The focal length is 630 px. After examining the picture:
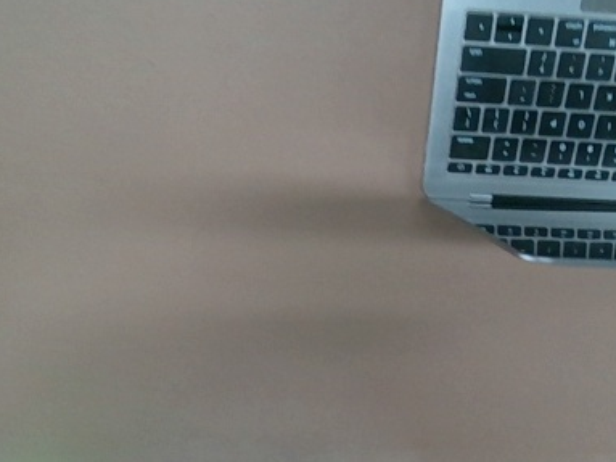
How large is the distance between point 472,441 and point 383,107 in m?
0.278

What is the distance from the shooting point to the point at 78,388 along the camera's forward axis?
1.552 ft

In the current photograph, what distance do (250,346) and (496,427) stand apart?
208 millimetres

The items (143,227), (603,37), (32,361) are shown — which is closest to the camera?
(603,37)

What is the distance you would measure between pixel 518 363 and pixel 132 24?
14.15 inches

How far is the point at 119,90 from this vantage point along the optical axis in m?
0.402

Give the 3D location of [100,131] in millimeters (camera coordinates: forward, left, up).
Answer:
(410, 133, 64)

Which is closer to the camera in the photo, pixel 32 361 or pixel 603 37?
pixel 603 37

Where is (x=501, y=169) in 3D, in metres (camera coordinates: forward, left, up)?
(0.413, -0.129, 0.040)

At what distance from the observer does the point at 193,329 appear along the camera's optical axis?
17.96 inches

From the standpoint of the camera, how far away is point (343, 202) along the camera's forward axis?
0.426 m

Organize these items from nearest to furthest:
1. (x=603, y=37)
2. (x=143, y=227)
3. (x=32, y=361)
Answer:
(x=603, y=37) → (x=143, y=227) → (x=32, y=361)

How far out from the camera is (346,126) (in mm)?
409

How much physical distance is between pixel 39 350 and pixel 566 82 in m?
0.412

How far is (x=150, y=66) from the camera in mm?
397

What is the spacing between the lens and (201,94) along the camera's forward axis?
40.3 cm

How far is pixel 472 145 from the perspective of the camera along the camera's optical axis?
0.408m

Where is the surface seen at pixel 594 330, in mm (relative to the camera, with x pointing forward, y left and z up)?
(458, -217, -75)

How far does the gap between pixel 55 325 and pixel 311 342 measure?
187mm

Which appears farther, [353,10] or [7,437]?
[7,437]

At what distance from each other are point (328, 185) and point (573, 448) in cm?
30.0

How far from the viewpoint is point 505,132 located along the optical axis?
405mm

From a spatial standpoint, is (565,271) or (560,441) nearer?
(565,271)
